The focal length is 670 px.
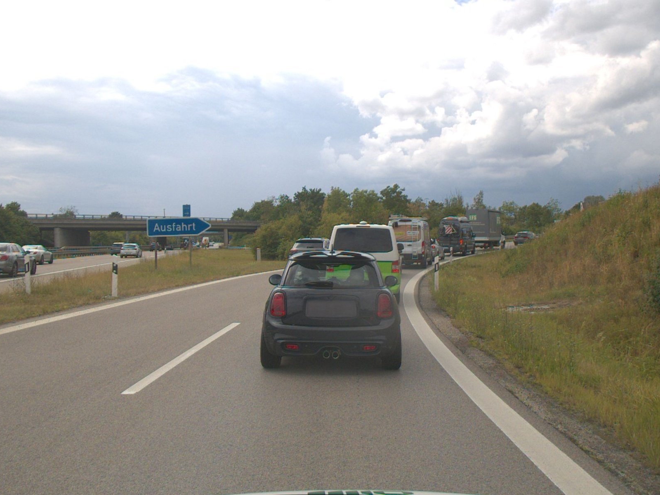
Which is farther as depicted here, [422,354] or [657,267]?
[657,267]

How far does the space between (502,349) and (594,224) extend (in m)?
16.0

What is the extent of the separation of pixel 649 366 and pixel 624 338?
1.72m

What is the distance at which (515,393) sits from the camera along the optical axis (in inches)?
274

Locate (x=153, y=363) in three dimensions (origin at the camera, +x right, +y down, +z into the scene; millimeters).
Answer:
(-2241, 1395, 8428)

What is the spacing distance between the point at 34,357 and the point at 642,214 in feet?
53.7

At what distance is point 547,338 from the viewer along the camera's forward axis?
10473 millimetres

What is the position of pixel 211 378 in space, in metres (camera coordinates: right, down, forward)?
(-1.33, 1.40, 7.45)

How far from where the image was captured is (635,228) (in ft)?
57.1

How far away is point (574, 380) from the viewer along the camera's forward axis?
24.8 ft

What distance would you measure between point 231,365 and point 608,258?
43.9ft

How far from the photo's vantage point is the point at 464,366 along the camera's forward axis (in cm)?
843

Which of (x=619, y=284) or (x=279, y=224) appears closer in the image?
(x=619, y=284)

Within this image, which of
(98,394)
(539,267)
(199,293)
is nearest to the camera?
(98,394)

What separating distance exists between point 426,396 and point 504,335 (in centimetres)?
417

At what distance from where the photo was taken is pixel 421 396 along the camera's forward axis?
6.76m

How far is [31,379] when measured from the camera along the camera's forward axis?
749 centimetres

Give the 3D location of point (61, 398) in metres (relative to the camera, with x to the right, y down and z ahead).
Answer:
(-2.65, 1.42, 6.58)

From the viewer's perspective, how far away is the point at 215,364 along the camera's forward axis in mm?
8473

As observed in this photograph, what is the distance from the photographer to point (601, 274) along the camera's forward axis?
17.0 metres

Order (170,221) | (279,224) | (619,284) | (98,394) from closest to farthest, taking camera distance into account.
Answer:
(98,394)
(619,284)
(170,221)
(279,224)

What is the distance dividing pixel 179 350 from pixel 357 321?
308 centimetres

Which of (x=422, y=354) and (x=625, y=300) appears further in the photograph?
(x=625, y=300)
